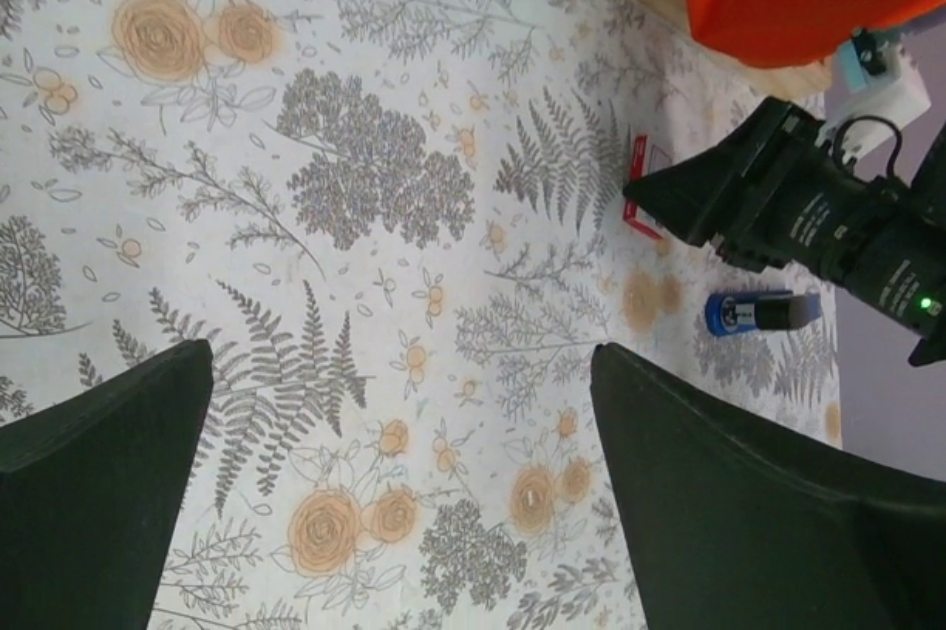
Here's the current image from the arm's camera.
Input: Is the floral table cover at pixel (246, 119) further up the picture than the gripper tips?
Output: yes
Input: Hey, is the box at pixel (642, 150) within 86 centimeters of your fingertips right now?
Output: yes
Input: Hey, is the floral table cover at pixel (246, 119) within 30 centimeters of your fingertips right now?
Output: yes
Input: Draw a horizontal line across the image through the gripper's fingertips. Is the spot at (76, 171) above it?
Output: yes
